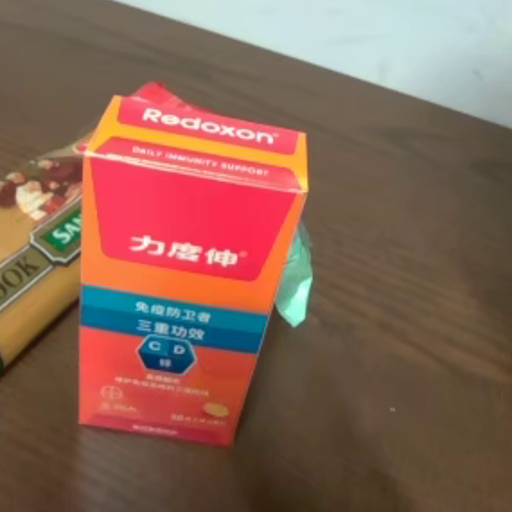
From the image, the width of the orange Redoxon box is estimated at 6.5 cm.
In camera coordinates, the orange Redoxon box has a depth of 17.5 cm.
